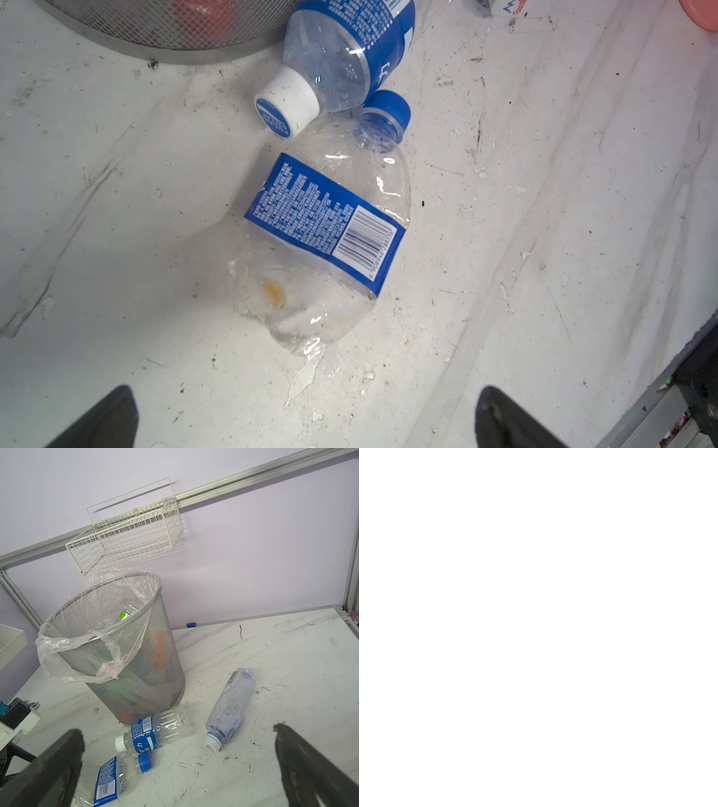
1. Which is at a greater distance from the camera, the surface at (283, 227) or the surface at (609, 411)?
the surface at (609, 411)
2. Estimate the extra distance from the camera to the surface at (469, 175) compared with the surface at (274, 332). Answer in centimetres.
about 7.4 cm
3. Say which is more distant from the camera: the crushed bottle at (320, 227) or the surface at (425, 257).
the surface at (425, 257)
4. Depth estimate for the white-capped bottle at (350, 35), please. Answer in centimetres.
about 16.5 cm
